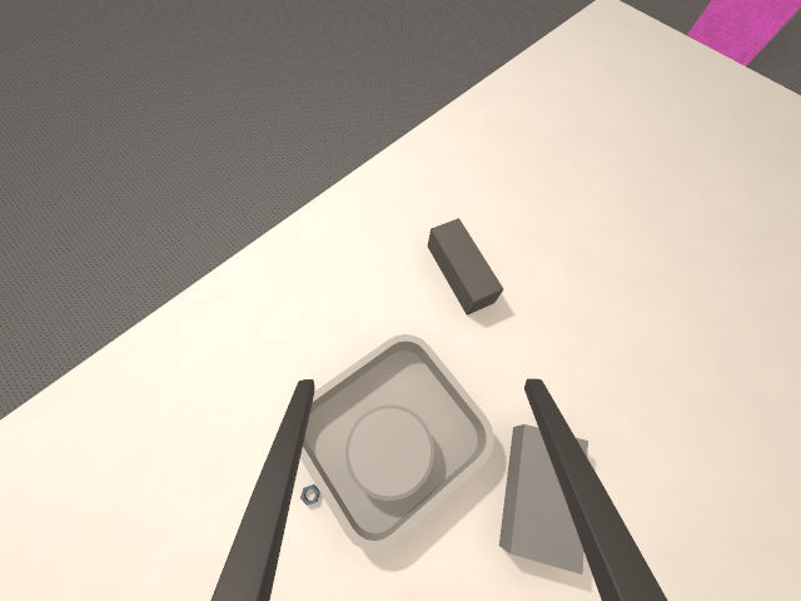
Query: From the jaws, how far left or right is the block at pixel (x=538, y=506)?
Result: It comes to 121 millimetres to the right.
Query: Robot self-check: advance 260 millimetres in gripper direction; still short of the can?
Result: No
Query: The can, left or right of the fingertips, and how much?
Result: Just about 15 millimetres to the left.
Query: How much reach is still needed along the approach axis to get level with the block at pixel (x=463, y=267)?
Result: Around 279 millimetres forward.
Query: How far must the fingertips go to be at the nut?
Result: 293 millimetres in a straight line.
